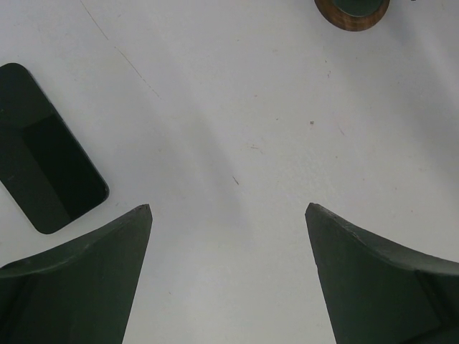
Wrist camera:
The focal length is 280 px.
Seen through the front of a slide of this image, which side holds the dark phone, right or left?
(1) right
(2) left
(2)
To move the dark phone farther from the frame's centre, would a right or left pan of the camera help?
(1) left
(2) right
(2)
